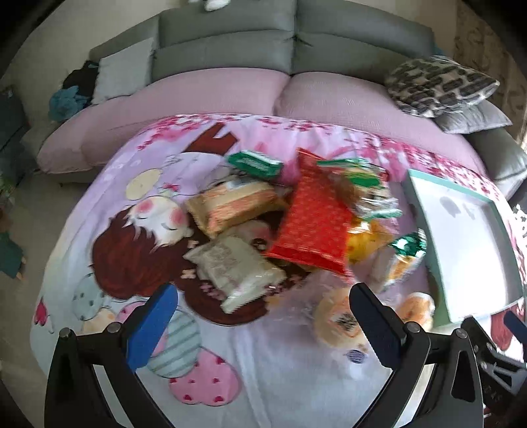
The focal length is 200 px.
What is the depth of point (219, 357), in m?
0.151
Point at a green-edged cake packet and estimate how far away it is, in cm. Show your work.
Position in the image: (259, 165)
Opposite edges: (232, 154), (279, 173)
Size in the image = sqrt((279 - 232)**2 + (173 - 154)**2) = 51 px
True size ~ 5.6 cm
Distance = focal length * true size / size in the image = 200 * 5.6 / 51 = 22.0 cm
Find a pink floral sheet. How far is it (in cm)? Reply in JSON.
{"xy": [229, 369], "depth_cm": 14.4}
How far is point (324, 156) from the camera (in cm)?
29.8
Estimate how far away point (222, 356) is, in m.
0.151
